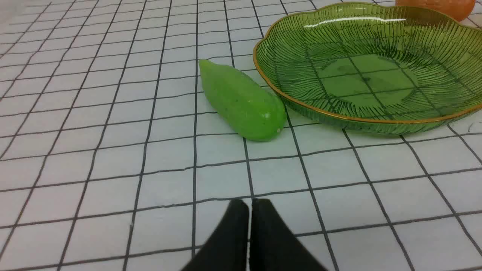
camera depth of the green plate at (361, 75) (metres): 0.396
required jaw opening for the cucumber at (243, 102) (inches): 1.9
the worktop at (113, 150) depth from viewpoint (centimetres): 32.8
